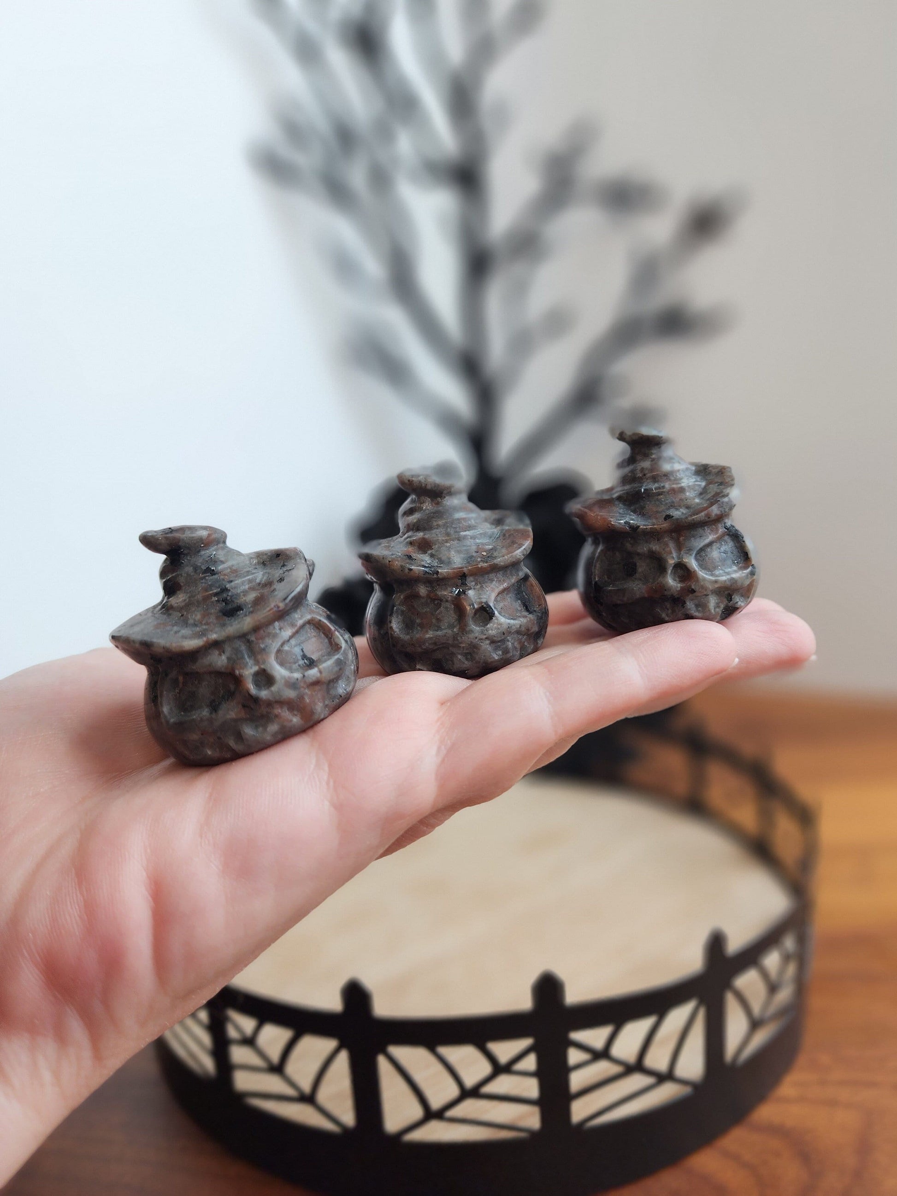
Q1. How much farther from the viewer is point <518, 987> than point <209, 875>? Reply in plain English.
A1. Point <518, 987> is farther by 88 mm.

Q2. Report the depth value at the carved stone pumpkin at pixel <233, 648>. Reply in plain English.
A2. Its depth is about 271 mm.

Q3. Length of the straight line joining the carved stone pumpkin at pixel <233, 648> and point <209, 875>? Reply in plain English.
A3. approx 40 mm

